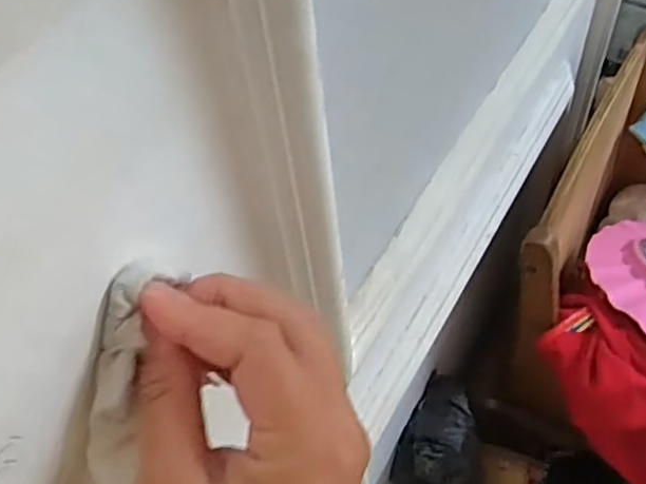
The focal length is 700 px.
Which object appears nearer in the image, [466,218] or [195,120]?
[195,120]

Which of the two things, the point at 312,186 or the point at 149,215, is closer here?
the point at 149,215

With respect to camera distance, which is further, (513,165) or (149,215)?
(513,165)

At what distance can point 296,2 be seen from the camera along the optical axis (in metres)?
0.20

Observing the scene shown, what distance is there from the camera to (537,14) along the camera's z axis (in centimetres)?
55.3

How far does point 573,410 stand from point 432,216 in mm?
325

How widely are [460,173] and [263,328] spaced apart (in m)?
0.29

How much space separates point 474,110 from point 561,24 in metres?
0.15

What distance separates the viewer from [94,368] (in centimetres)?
21.6

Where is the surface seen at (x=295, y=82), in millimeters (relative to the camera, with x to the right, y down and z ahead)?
(-8, -49, 221)

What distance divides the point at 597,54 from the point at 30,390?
31.59 inches

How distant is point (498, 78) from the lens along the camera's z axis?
51.2cm

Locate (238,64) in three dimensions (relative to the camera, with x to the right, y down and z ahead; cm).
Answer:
(-2.4, -5.1, 21.0)

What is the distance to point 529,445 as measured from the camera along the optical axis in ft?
2.70

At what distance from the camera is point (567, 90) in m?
0.72

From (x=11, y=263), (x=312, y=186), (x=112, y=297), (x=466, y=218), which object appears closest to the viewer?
(x=11, y=263)

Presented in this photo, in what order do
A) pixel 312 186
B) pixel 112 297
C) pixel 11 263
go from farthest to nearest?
pixel 312 186 → pixel 112 297 → pixel 11 263

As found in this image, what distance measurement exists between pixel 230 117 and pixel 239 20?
0.111 ft

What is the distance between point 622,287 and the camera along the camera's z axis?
70.1 cm

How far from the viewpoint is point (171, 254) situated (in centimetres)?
23.2

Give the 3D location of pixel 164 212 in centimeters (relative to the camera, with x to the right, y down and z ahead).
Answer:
(-4.7, -0.9, 22.1)

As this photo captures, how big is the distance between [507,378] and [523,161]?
0.909 ft

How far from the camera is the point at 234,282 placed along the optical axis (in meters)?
0.23
